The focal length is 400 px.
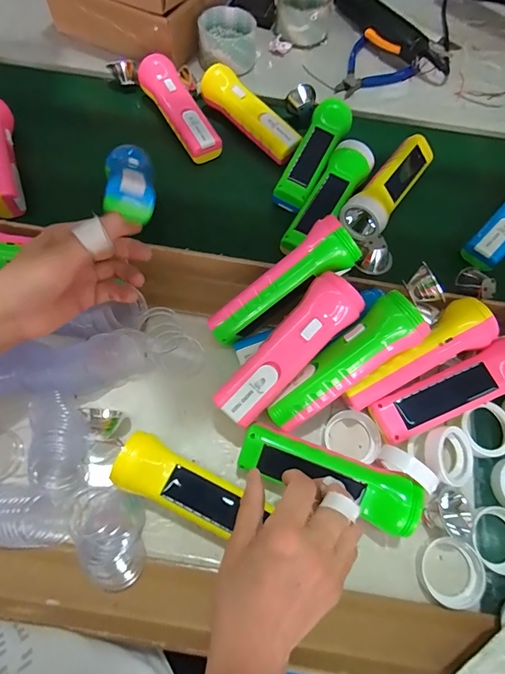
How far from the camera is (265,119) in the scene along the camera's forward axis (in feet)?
1.698

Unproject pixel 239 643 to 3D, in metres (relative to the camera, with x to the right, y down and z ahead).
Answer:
(-0.007, 0.183, 0.237)

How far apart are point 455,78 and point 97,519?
2.526ft

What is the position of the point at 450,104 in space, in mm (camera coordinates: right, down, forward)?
(299, -352, 602)

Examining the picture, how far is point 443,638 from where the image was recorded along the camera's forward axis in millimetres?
336

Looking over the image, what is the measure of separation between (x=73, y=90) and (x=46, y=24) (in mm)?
153

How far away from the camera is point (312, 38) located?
0.623 metres

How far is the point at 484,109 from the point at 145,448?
67.2 cm

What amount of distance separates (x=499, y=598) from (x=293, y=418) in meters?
0.235

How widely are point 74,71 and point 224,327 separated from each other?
493 mm

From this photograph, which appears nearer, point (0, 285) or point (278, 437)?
point (0, 285)

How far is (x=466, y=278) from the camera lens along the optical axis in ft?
1.377

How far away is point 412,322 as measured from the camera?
1.128 feet

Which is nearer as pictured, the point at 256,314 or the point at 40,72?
the point at 256,314

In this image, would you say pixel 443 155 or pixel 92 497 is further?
pixel 443 155

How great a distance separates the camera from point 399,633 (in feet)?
1.108

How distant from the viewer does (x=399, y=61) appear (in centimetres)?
60.7

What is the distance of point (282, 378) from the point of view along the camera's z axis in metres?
0.352

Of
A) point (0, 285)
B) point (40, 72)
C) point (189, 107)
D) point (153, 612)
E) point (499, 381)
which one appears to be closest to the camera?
point (0, 285)

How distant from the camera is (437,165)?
0.551 metres

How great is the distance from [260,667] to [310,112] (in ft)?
1.958

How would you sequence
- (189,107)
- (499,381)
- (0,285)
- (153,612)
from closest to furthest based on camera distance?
1. (0,285)
2. (153,612)
3. (499,381)
4. (189,107)

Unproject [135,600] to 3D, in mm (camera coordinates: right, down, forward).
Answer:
(-98, 220, 332)
